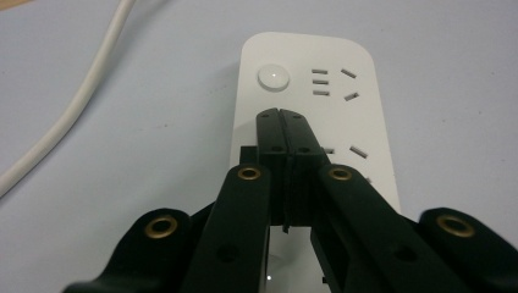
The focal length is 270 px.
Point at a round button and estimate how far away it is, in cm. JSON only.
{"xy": [273, 76], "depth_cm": 12.6}
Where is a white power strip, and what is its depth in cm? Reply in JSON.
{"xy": [308, 75], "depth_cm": 13.0}
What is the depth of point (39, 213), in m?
0.124
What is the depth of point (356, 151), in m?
0.114
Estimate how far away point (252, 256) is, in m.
0.051
